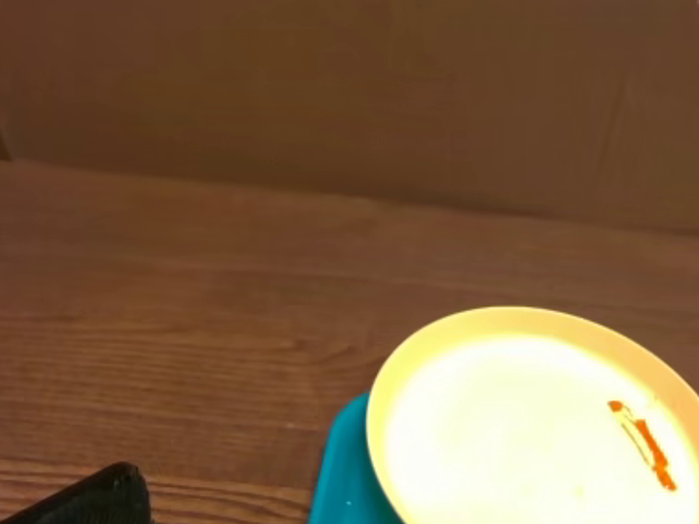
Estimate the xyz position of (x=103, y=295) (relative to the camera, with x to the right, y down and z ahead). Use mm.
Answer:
(-167, 24, 442)

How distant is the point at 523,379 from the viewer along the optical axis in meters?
0.34

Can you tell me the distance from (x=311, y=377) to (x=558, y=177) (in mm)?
344

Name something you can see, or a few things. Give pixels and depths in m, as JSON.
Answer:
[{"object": "cardboard wall", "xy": [400, 63], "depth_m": 0.547}]

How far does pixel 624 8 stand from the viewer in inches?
19.12

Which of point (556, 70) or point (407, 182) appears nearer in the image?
point (556, 70)

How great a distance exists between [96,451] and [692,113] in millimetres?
541

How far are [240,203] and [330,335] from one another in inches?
8.83

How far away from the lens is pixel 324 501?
10.60 inches

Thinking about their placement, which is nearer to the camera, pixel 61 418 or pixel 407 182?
pixel 61 418

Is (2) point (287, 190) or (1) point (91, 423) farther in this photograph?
(2) point (287, 190)

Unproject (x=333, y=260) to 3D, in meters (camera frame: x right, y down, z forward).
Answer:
(-0.011, -0.001, 0.497)

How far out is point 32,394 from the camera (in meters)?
0.35

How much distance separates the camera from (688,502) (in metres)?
0.27

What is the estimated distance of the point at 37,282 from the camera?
0.45 metres

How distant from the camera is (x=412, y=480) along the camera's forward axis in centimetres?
28.3

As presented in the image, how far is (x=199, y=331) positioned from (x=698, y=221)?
492 millimetres

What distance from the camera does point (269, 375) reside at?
37.0cm
